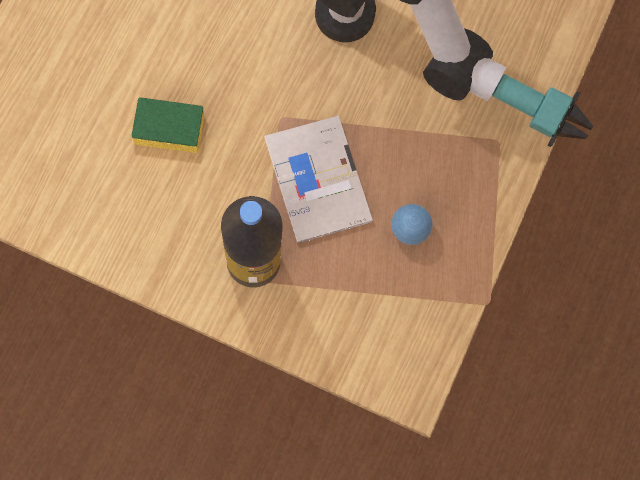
- How far away does the ball @ (411, 224) sit from the point where this was shot?
(A) 1.77 m (B) 5.14 m (C) 3.02 m
- A
- does the book @ (318, 179) sit closer to the lens than the bottle @ (252, 240) does
(A) No (B) Yes
- A
- Quick one: depth of the spot at pixel (530, 218)?
(A) 2.52 m (B) 0.56 m (C) 1.19 m
- A
- Can you tell if the spot at pixel (313, 232) is closer to the camera than the spot at pixel (442, 463)?
(A) No (B) Yes
- B
- What's the distance to the sponge @ (168, 125) from the camera position?
(A) 0.86 m (B) 1.82 m (C) 2.64 m (D) 1.25 m
- B
- Give the depth of the spot at pixel (339, 2) relative to the camera.
(A) 2.52 m (B) 1.27 m (C) 1.79 m (D) 0.90 m
- C
